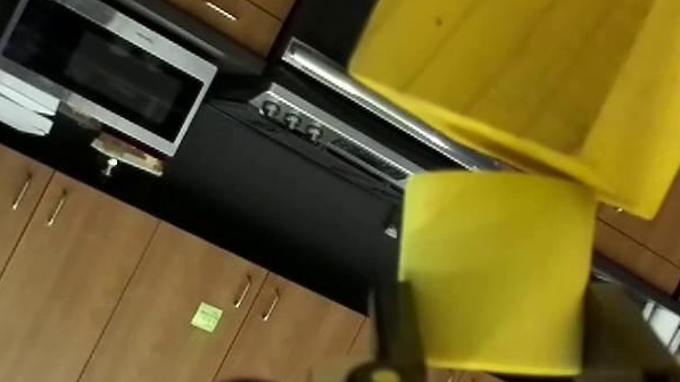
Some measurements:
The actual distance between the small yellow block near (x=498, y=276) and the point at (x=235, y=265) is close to 262.0 centimeters.
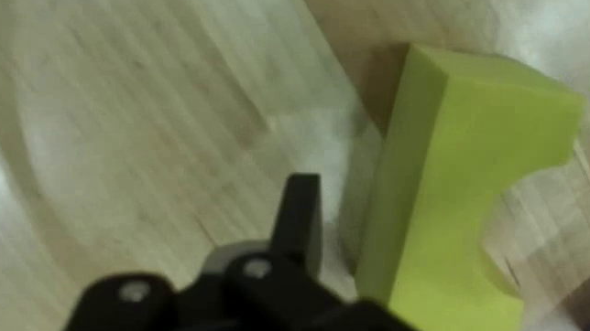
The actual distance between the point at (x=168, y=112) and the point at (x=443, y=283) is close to 8.7 centimeters.
